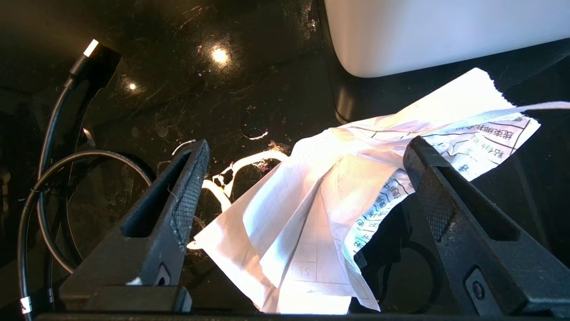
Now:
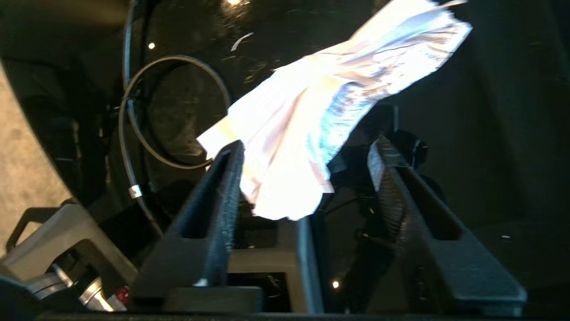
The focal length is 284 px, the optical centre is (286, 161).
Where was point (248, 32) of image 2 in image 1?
[191, 139]
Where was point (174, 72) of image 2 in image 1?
[102, 167]
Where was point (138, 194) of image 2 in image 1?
[27, 310]
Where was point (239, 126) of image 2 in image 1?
hidden
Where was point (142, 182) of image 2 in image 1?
[38, 291]
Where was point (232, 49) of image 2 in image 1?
[172, 153]
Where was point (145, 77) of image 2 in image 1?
[68, 167]
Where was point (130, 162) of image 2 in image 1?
[26, 266]
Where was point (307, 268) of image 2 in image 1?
out of view
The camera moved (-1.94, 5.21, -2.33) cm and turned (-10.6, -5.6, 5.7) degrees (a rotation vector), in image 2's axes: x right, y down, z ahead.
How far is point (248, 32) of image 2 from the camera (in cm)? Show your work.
Same point in image 1: (191, 139)
Lens distortion: small
With the camera's turn undone = (191, 139) rotated by (10.6, 5.6, -5.7) degrees = (214, 95)
Parallax in y = 95 - 32 = 63 px
Pixels from centre = 95 - 161 = -66 px
Depth = (focal length * move down - pixels from centre * move ahead) / parallax = (284 * 5.21 - (-66) * (-2.33)) / 63 = (1479.64 - 153.78) / 63 = 1325.86 / 63 = 21.0 cm
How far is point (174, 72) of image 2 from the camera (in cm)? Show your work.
Same point in image 1: (102, 167)
Lens distortion: small
With the camera's turn undone = (102, 167) rotated by (10.6, 5.6, -5.7) degrees = (137, 131)
Parallax in y = 131 - 72 = 59 px
Pixels from centre = 131 - 161 = -30 px
Depth = (focal length * move down - pixels from centre * move ahead) / parallax = (284 * 5.21 - (-30) * (-2.33)) / 59 = (1479.64 - 69.9) / 59 = 1409.74 / 59 = 23.9 cm
